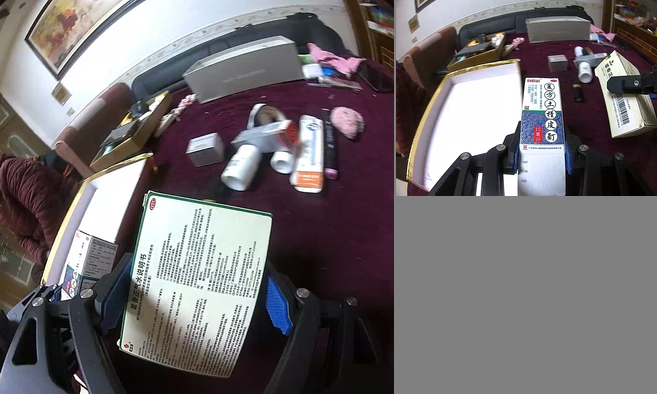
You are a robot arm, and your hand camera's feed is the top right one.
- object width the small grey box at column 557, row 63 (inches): 2.1
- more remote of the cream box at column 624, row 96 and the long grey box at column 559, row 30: long grey box
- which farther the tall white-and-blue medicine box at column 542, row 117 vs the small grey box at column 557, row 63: small grey box
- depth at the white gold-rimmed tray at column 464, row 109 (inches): 9.1
